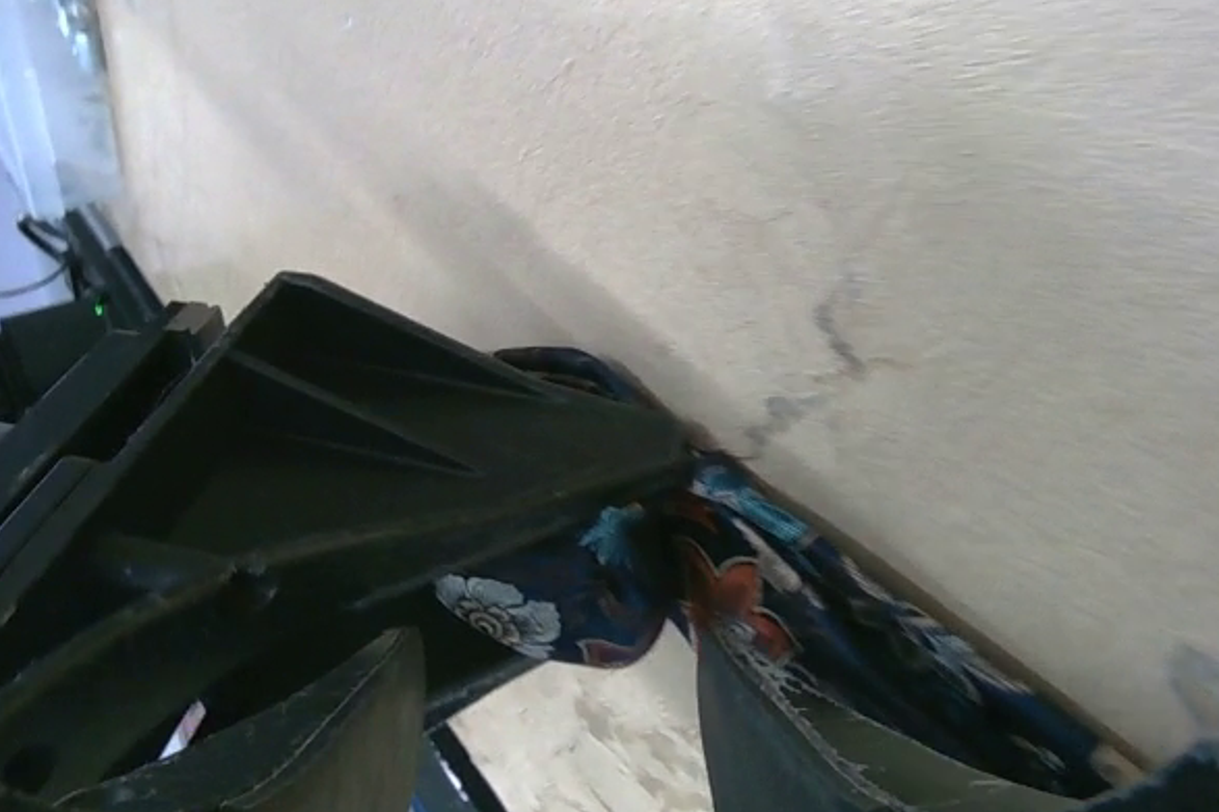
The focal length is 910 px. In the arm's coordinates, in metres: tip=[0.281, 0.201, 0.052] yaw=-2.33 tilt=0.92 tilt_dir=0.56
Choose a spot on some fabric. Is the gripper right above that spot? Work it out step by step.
Fabric: at (709, 559)
Going straight down, the gripper lands at: (720, 538)
Offset right in the picture ≈ -0.002 m
Offset up in the picture ≈ -0.006 m
Picture right, in the arm's axes = (cos(yaw), sin(yaw)) = (cos(-2.33), sin(-2.33)) = (-0.688, -0.725)
Picture up, in the arm's axes = (-sin(yaw), cos(yaw)) = (0.725, -0.688)
Move = offset right × picture right + offset up × picture up = -0.002 × (-0.688, -0.725) + (-0.006) × (0.725, -0.688) = (-0.003, 0.006) m
New position = tip + move = (0.281, 0.201) + (-0.003, 0.006) = (0.278, 0.207) m
Length of the move = √((-0.003)² + 0.006²) = 0.007 m
Lined up (within 0.02 m)? 0.007 < 0.02, so yes
